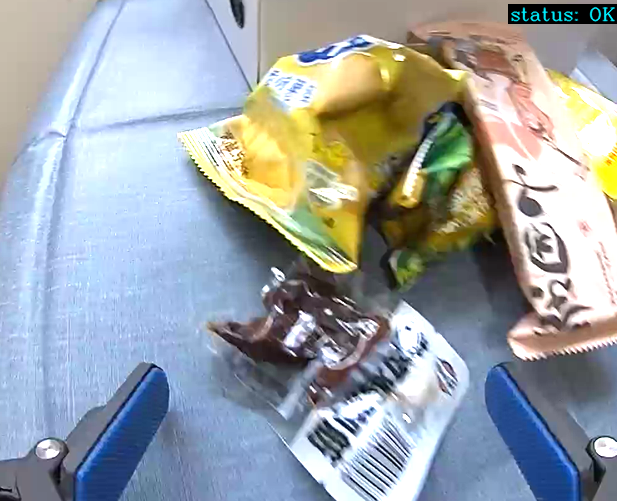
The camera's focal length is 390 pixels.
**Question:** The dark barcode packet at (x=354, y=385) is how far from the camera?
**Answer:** Approximately 10.9 centimetres.

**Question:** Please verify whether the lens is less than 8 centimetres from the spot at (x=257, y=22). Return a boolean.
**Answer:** False

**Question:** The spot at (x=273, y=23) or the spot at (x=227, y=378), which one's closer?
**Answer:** The spot at (x=227, y=378).

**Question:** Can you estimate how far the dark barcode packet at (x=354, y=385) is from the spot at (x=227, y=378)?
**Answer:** Approximately 4.4 centimetres.

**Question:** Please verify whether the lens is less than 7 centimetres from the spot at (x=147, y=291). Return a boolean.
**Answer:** False

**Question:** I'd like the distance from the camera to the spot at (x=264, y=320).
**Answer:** Approximately 12.4 centimetres.

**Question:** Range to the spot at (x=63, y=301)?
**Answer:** Approximately 13.1 centimetres.

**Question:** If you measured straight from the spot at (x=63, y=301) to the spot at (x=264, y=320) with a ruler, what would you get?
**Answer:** Approximately 8.5 centimetres.

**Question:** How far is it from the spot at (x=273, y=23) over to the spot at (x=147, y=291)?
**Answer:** Approximately 12.9 centimetres.

